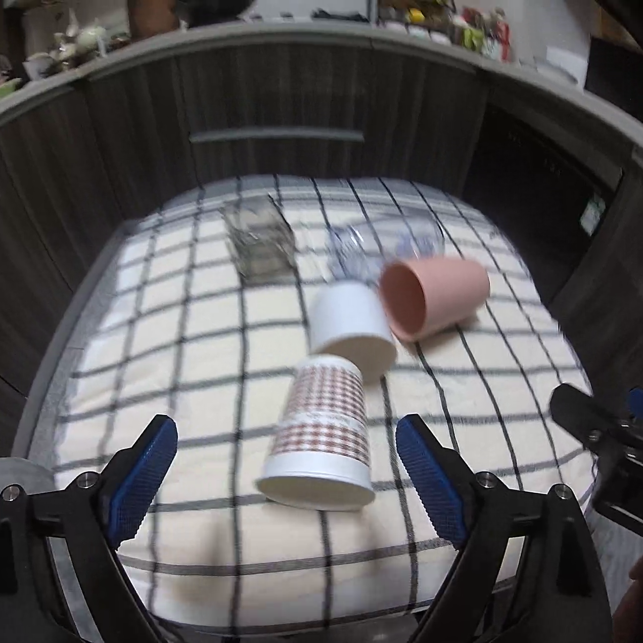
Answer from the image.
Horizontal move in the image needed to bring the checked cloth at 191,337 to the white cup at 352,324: right.
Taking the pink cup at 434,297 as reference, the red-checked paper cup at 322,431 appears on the left side in the photo.
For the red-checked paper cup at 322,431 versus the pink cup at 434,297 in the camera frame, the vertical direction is down.
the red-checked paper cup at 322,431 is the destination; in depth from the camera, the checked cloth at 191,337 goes closer
